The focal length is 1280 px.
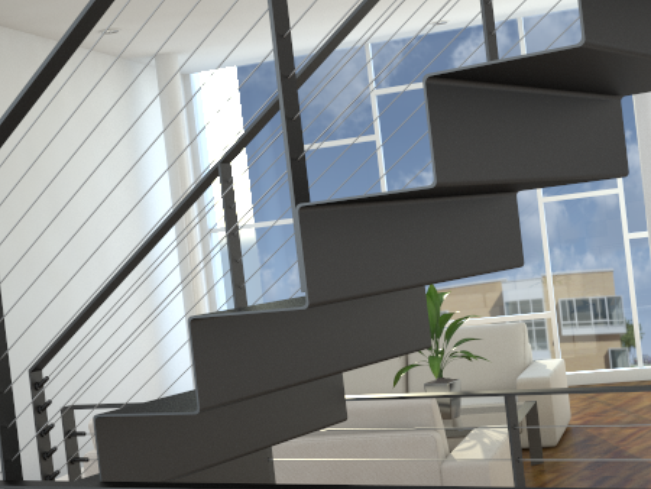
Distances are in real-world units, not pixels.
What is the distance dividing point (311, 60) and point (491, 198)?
59 centimetres

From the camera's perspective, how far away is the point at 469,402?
21.0 ft

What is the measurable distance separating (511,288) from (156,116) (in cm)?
260

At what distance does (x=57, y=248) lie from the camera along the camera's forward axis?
6.83 meters

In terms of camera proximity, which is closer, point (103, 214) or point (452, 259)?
point (452, 259)

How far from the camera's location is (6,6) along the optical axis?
6.05 metres

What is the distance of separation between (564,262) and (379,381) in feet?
6.94

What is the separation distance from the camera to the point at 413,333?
2930 millimetres

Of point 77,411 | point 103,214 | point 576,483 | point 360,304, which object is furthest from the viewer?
point 103,214

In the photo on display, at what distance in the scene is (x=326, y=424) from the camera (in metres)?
3.04

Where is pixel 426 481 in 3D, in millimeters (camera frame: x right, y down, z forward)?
(323, 769, 4215)

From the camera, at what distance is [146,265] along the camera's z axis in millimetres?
8029

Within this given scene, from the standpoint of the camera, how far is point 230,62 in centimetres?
883

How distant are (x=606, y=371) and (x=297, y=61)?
2916mm

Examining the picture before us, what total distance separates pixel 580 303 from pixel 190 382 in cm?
260

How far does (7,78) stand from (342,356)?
14.2 feet

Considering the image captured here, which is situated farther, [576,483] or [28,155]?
[28,155]

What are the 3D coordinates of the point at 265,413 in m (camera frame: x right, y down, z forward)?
(-0.13, 0.37, 2.82)

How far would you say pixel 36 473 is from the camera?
631 centimetres

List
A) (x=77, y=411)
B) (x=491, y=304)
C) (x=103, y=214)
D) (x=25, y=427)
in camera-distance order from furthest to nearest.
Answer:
(x=491, y=304)
(x=103, y=214)
(x=77, y=411)
(x=25, y=427)

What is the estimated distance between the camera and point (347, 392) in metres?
6.98

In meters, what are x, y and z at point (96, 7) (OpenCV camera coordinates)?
(-0.41, -0.43, 2.30)

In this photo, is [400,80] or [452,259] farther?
[400,80]
